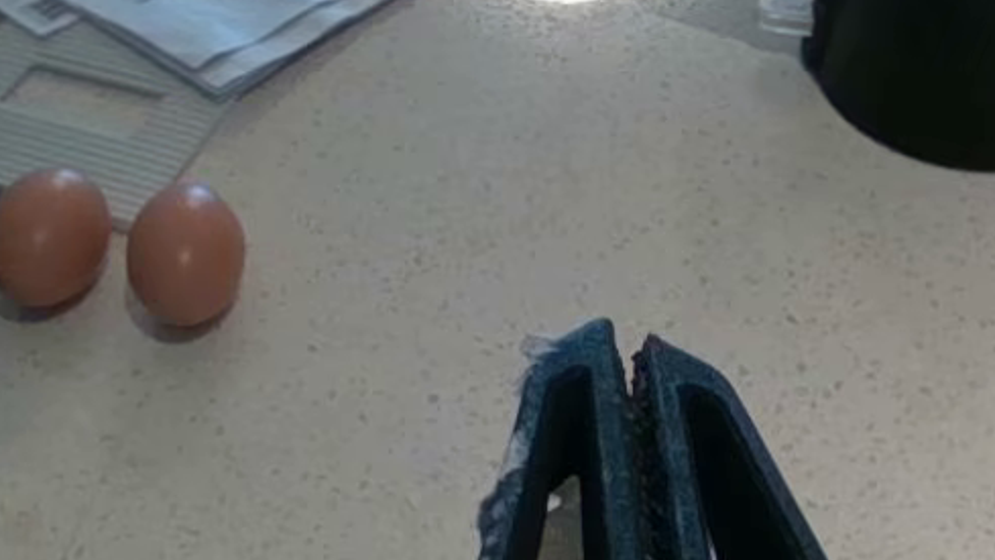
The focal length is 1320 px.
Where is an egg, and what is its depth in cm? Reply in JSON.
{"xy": [182, 257], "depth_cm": 48.6}
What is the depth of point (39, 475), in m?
0.47
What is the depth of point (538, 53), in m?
0.61
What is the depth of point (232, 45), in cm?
59.8
